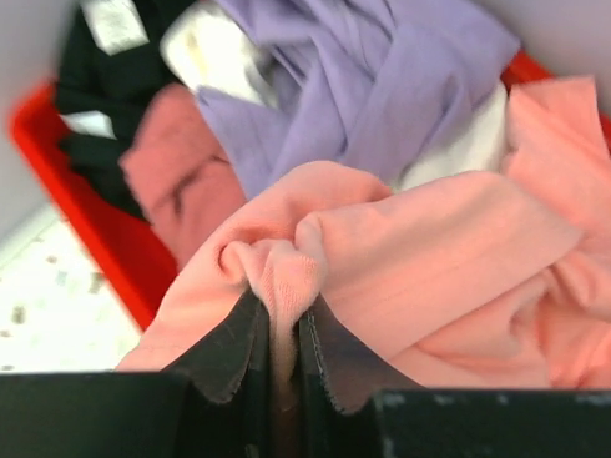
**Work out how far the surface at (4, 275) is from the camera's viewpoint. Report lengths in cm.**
Around 41.4 centimeters

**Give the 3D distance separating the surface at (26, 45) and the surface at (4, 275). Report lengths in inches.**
Around 7.9 inches

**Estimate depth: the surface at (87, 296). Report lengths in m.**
Around 0.396 meters

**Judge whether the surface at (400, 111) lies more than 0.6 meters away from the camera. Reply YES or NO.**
NO

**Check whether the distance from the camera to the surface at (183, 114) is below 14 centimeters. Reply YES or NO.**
NO

